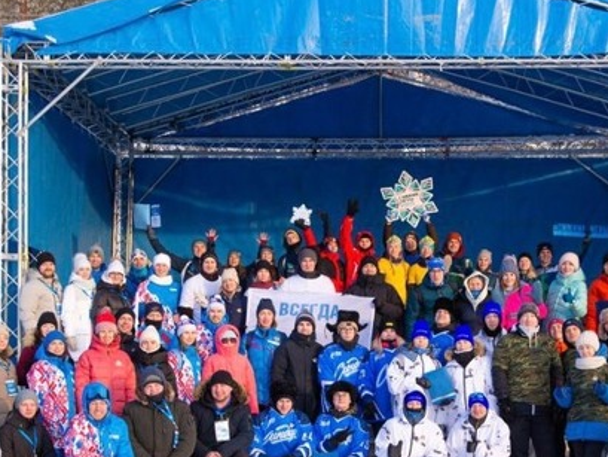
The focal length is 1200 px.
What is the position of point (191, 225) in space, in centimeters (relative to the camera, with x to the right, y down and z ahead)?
(-141, -4, 1515)

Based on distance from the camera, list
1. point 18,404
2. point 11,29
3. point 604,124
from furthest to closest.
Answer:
point 604,124
point 11,29
point 18,404

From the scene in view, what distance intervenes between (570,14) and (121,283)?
4.35 metres

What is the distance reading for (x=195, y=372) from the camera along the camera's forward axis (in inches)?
337

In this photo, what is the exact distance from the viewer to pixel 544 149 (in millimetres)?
14929

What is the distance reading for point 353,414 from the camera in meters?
8.53

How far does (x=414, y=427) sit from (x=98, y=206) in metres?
6.78

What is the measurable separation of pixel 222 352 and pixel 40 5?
57.0ft

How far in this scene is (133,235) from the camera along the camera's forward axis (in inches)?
597

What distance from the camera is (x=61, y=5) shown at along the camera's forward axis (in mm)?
24735

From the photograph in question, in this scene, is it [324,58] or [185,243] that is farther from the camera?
[185,243]

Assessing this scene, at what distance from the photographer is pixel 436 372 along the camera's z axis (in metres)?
8.50

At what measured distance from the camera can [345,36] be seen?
1001 cm

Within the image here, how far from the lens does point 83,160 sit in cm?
1311

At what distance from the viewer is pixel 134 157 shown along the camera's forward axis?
49.3ft

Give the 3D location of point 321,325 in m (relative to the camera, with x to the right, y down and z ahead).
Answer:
(0.15, 0.83, 10.28)

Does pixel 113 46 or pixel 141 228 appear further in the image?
pixel 141 228

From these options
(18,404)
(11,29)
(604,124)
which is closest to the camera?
(18,404)

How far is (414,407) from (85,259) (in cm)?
311

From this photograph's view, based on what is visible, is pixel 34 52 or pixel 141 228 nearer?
pixel 34 52

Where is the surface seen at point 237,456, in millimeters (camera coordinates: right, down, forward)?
(-447, 1521, 8058)

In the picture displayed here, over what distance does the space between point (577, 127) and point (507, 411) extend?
701 centimetres

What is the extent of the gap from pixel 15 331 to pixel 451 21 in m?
4.43
